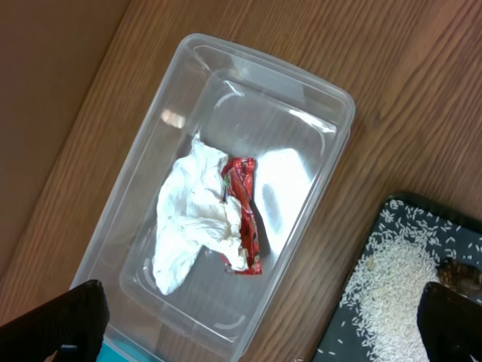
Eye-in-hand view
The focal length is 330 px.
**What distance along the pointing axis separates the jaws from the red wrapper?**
Roughly 28.5 centimeters.

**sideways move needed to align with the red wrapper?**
Left 2.9 centimeters.

